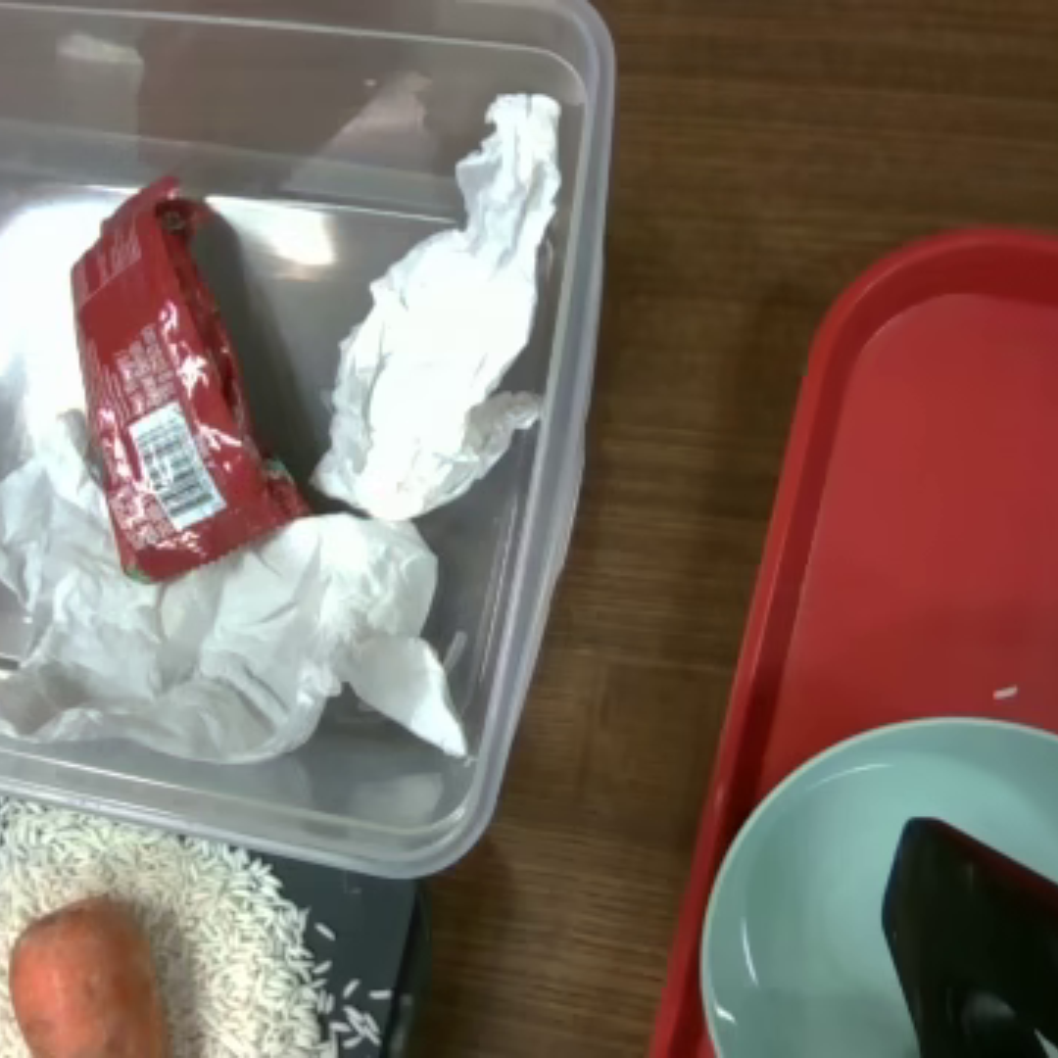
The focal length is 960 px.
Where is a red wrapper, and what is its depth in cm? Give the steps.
Pixel: (201, 498)
Edges: (111, 218), (220, 556)
Size in the image = sqrt((220 - 111)^2 + (556 - 218)^2) = 355 px
True size ≈ 10.6 cm
Distance from the camera = focal length * true size / size in the image = 960 * 10.6 / 355 = 28.7 cm
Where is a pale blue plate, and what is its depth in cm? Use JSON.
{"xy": [800, 988], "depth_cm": 25.9}
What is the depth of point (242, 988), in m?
0.280
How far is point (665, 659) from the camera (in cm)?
28.0
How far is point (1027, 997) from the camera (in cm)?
7.4
